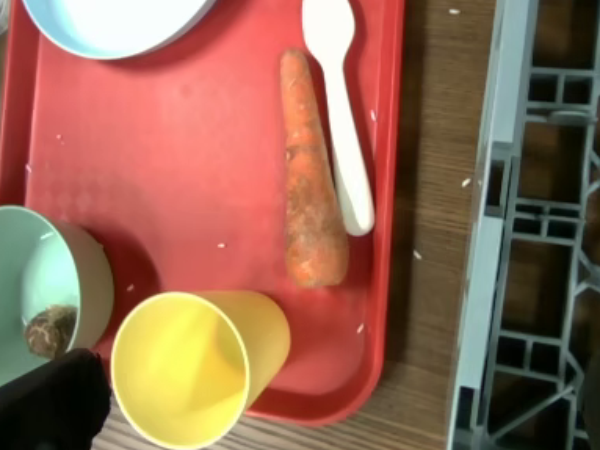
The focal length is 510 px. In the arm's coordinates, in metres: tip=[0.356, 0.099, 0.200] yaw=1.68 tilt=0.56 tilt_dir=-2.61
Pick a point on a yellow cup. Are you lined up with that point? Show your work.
Yellow cup: pixel (201, 345)
Where the gripper would land: (431, 276)
Offset right in the picture ~ -0.135 m
Offset up in the picture ~ -0.044 m
Picture right, in the arm's axes = (cos(yaw), sin(yaw)) = (cos(1.68), sin(1.68)) = (-0.109, 0.994)
Picture up, in the arm's axes = (-sin(yaw), cos(yaw)) = (-0.994, -0.109)
Move = offset right * picture right + offset up * picture up = -0.135 * (-0.109, 0.994) + (-0.044) * (-0.994, -0.109) = (0.058, -0.129) m
Goal = tip + move = (0.356, 0.099) + (0.058, -0.129) = (0.414, -0.030) m
Length of the move = sqrt(0.058**2 + (-0.129)**2) = 0.141 m
Lined up (within 0.02 m)? 0.141 >= 0.02, so no
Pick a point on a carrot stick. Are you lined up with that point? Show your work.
Carrot stick: pixel (317, 231)
Where the gripper would land: (431, 276)
Offset right in the picture ~ -0.058 m
Offset up in the picture ~ 0.027 m
Picture right, in the arm's axes = (cos(yaw), sin(yaw)) = (cos(1.68), sin(1.68)) = (-0.109, 0.994)
Picture up, in the arm's axes = (-sin(yaw), cos(yaw)) = (-0.994, -0.109)
Move = offset right * picture right + offset up * picture up = -0.058 * (-0.109, 0.994) + 0.027 * (-0.994, -0.109) = (-0.021, -0.061) m
Goal = tip + move = (0.356, 0.099) + (-0.021, -0.061) = (0.335, 0.038) m
Length of the move = sqrt((-0.021)**2 + (-0.061)**2) = 0.065 m
Lined up (within 0.02 m)? 0.065 >= 0.02, so no
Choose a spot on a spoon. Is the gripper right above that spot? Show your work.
Spoon: pixel (326, 13)
Where the gripper would land: (431, 276)
Offset right in the picture ~ -0.061 m
Offset up in the picture ~ 0.160 m
Picture right, in the arm's axes = (cos(yaw), sin(yaw)) = (cos(1.68), sin(1.68)) = (-0.109, 0.994)
Picture up, in the arm's axes = (-sin(yaw), cos(yaw)) = (-0.994, -0.109)
Move = offset right * picture right + offset up * picture up = -0.061 * (-0.109, 0.994) + 0.160 * (-0.994, -0.109) = (-0.152, -0.078) m
Goal = tip + move = (0.356, 0.099) + (-0.152, -0.078) = (0.204, 0.021) m
Length of the move = sqrt((-0.152)**2 + (-0.078)**2) = 0.171 m
Lined up (within 0.02 m)? 0.171 >= 0.02, so no
